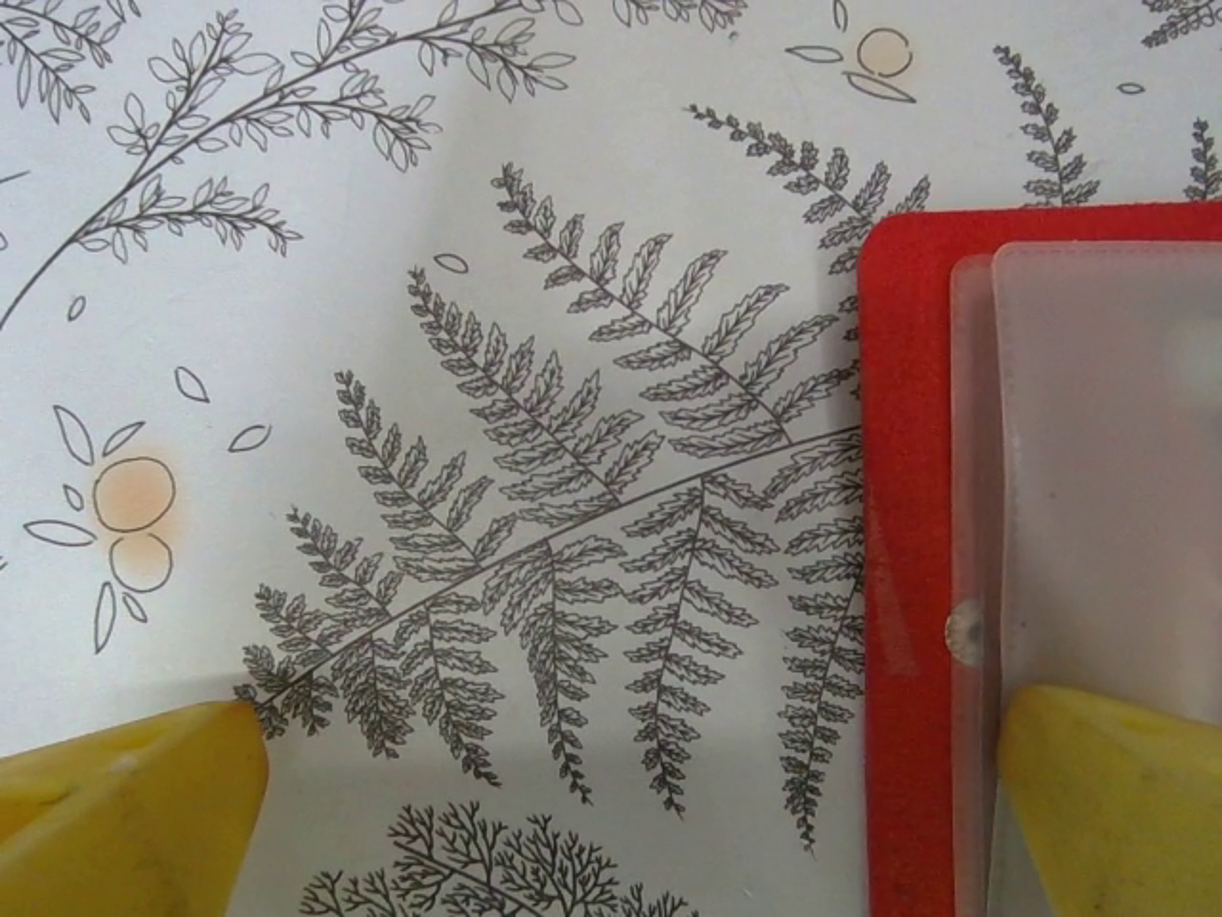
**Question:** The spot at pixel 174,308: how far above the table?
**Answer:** 0.000 m

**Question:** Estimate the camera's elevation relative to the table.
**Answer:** 0.103 m

